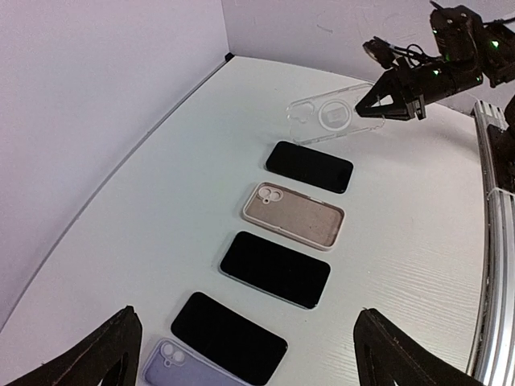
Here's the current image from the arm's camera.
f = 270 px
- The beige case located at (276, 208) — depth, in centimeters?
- 42.9 centimeters
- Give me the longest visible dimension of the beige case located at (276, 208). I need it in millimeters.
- 151 millimeters
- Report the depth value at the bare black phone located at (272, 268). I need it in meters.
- 0.365 meters
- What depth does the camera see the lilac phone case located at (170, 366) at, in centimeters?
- 29.7 centimeters
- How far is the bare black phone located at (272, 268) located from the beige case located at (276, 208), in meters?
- 0.102 meters
